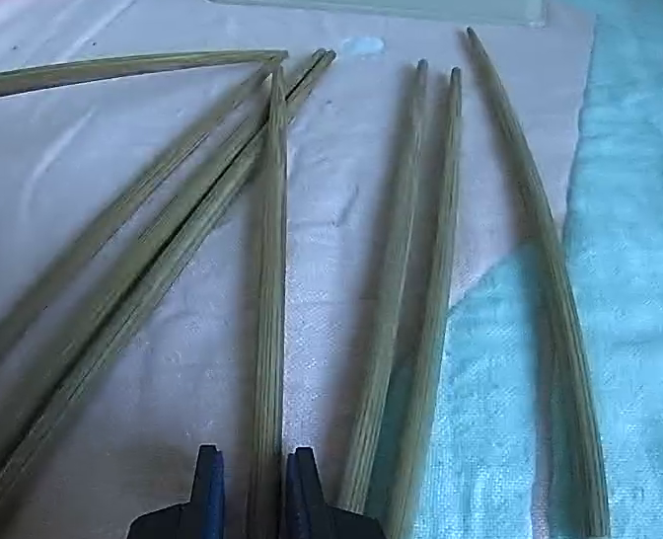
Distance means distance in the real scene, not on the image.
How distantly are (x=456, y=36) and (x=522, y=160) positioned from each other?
0.358 feet

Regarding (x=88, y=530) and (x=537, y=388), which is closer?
(x=88, y=530)

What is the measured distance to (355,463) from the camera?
0.125 meters

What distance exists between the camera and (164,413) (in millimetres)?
138

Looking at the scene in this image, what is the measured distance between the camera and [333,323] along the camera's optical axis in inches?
6.09

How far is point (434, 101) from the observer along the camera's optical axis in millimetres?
231

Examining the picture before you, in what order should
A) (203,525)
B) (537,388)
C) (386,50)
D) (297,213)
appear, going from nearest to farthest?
(203,525) < (537,388) < (297,213) < (386,50)

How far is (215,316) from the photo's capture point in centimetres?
15.8

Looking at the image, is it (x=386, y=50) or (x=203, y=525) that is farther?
(x=386, y=50)

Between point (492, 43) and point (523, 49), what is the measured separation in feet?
0.049

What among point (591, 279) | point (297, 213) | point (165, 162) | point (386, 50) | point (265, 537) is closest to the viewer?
point (265, 537)

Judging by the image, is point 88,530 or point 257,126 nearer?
point 88,530

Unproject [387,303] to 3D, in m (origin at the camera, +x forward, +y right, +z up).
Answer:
(0.156, 0.014, -0.009)

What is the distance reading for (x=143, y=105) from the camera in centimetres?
24.3

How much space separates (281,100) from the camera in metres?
0.230

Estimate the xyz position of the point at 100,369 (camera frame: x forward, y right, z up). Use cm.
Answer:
(14.7, -5.9, -2.6)

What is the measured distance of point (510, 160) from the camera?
0.663 ft

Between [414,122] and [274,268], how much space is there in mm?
85

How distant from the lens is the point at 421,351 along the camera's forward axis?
14.5cm

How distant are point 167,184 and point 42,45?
0.184 metres

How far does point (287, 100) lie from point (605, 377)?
155 mm

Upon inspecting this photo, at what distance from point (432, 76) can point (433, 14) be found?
6.6 centimetres

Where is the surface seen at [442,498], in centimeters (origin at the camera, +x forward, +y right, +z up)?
(12.1, 2.5, -4.8)
